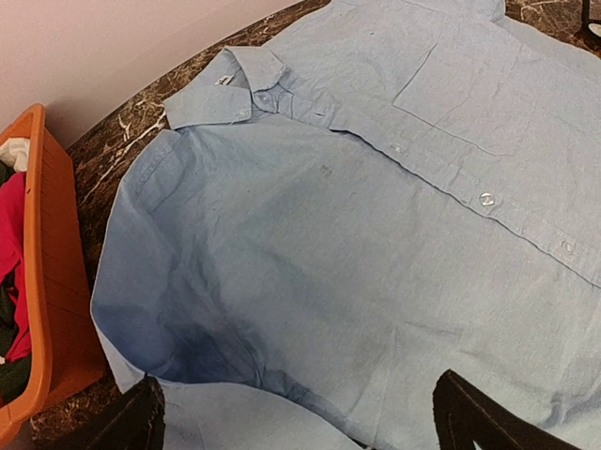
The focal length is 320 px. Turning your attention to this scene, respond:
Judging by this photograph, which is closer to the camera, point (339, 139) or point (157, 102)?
point (339, 139)

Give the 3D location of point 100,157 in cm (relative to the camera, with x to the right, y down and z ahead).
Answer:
(-25.9, -9.2, 37.7)

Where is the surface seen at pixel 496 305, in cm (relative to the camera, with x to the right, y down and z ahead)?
(15.0, 5.8, 19.9)

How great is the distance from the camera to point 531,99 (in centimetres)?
25.1

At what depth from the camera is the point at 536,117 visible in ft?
0.799

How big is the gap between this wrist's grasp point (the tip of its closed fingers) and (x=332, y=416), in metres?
0.134

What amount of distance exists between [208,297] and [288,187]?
0.373 feet

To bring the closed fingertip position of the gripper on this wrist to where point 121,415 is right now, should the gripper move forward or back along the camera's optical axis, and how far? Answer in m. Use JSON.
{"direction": "back", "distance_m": 0.026}

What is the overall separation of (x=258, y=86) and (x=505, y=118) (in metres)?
0.250

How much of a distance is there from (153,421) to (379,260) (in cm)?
19.1

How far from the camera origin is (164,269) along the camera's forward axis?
245mm

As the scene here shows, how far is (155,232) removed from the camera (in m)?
0.239

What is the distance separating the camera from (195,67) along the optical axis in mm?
398

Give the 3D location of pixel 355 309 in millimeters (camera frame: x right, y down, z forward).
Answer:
(45, 60, 224)

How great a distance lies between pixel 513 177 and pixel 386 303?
15.7 cm

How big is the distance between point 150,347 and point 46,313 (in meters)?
0.083

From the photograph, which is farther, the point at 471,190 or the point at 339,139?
the point at 339,139

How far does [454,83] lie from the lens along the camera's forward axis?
27.8 cm

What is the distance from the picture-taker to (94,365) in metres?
0.232

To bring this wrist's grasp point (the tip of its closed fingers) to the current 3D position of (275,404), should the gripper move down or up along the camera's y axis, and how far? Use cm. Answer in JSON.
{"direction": "down", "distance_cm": 6.2}

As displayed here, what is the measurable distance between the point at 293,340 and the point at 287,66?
0.941 feet

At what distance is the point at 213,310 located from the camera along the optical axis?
25.0 centimetres

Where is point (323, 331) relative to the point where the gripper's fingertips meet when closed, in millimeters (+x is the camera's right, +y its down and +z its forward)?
(20, 22, 131)

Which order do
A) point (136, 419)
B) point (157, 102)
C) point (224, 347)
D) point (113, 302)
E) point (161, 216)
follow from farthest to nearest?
point (157, 102) > point (161, 216) > point (224, 347) > point (113, 302) > point (136, 419)

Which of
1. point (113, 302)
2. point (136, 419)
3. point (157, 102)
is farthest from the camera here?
point (157, 102)

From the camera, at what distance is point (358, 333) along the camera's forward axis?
21.7cm

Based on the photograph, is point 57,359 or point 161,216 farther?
point 161,216
